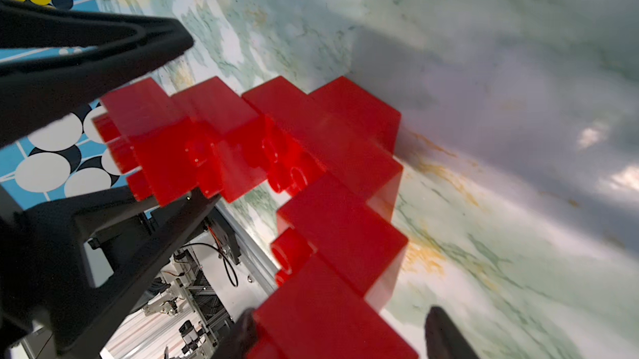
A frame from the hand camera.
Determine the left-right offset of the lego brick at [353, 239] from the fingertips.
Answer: 0.4cm right.
